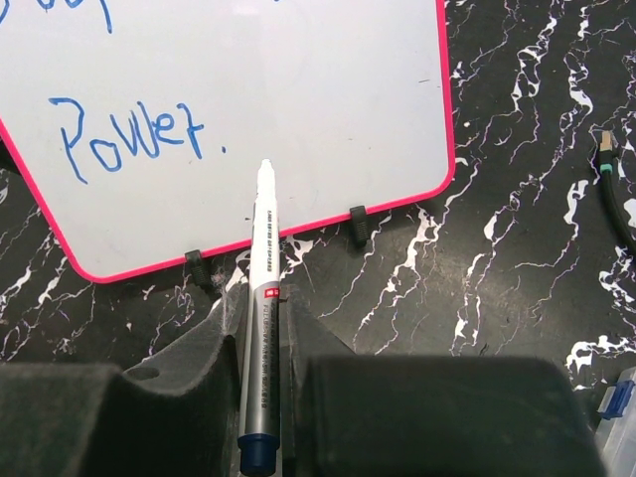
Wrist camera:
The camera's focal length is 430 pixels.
Please identify which of the surface at column 602, row 84 and the surface at column 403, row 169 is nearest the camera. Format: JSON -> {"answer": "surface at column 403, row 169"}
What's the z-distance of the surface at column 377, row 256 from the camera in m? Format: JSON -> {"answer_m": 0.398}
How far is the surface at column 517, row 48 from where the picture was taken in m? Format: JSON -> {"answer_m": 0.504}
How far is the surface at column 38, row 327 from where the picture was taken in m? Format: JSON -> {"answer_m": 0.384}
camera to the surface at column 215, row 428 distance pls
In m, please. Format: JSON -> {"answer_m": 0.072}
Let me know whether the surface at column 619, row 348 is farther from the camera than 0.2 m. Format: JSON -> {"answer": true}
